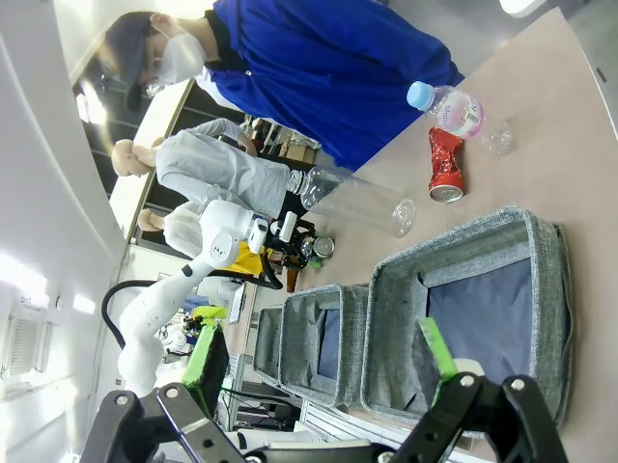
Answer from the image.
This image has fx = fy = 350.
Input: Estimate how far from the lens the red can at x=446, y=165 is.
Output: 49.7 cm
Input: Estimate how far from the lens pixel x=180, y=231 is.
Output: 251.8 cm
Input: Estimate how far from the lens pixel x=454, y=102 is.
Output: 37.6 cm
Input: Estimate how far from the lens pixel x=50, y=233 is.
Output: 256.1 cm
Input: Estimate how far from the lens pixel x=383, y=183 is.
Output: 75.5 cm
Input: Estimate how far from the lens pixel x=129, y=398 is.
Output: 9.0 cm
